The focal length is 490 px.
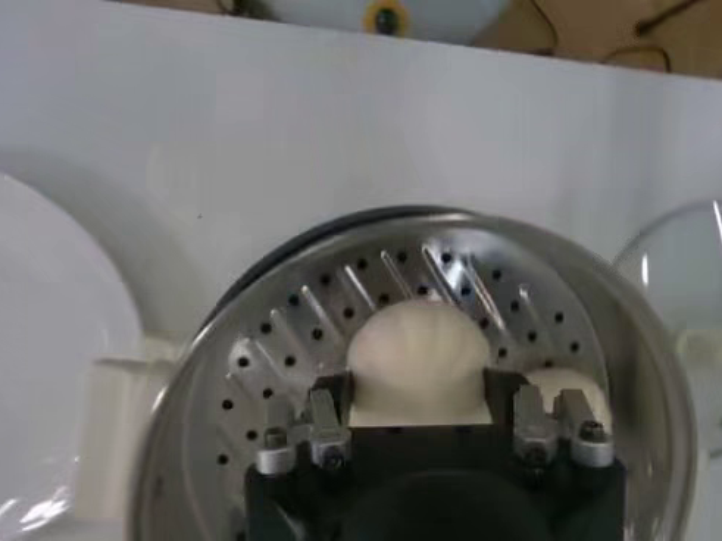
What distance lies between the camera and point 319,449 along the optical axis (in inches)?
6.04

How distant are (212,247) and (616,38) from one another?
3.823ft

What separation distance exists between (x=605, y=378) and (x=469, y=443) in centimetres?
20.7

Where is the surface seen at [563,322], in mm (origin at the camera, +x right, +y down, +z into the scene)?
(135, 35, 310)

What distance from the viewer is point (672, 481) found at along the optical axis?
0.840ft

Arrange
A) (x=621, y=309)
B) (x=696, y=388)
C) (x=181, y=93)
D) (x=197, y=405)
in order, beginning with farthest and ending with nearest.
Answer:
(x=696, y=388) → (x=181, y=93) → (x=197, y=405) → (x=621, y=309)

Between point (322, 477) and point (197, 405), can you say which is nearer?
point (322, 477)

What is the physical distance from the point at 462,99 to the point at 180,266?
0.29m

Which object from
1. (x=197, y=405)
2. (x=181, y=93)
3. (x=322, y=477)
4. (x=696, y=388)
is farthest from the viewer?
(x=696, y=388)

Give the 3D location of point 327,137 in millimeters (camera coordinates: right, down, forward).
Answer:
(-28, -114, 422)

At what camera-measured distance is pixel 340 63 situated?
0.41 metres

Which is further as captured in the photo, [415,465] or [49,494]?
[49,494]

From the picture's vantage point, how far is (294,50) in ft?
1.34

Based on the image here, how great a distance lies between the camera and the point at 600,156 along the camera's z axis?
17.67 inches

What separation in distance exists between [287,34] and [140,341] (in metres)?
0.28

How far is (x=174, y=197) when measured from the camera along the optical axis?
41.8 centimetres

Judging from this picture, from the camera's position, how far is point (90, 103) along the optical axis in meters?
0.40

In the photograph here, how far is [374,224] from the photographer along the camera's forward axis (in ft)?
0.80

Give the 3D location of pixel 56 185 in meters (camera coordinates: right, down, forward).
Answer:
(-0.240, -0.067, 0.407)

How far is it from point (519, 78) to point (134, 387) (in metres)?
0.39

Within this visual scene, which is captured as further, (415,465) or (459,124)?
(459,124)

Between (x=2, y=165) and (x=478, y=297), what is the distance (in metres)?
0.38

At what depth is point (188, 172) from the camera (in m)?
0.42
